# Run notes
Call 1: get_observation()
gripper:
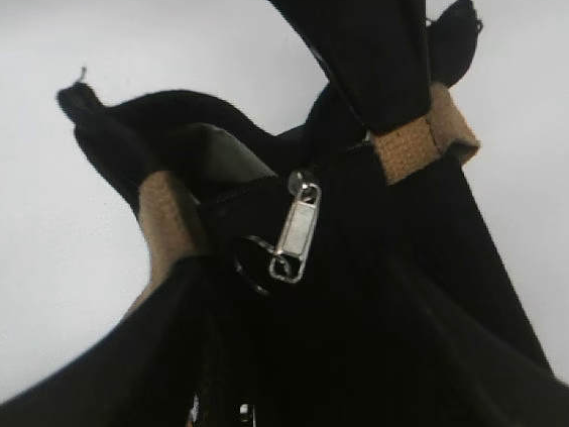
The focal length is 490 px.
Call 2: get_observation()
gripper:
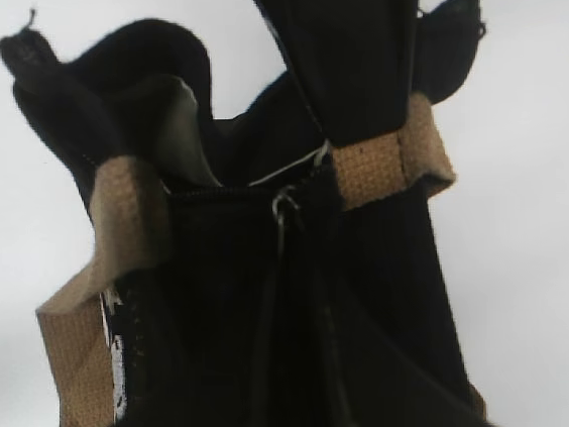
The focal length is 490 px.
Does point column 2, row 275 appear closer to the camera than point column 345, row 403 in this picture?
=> No
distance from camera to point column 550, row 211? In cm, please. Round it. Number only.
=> 35
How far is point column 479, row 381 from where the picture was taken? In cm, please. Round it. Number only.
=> 32
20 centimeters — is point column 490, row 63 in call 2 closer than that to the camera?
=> No
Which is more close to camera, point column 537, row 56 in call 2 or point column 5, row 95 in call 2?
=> point column 5, row 95 in call 2
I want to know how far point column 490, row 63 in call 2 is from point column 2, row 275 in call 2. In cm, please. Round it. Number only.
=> 35
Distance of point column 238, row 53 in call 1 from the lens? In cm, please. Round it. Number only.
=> 36
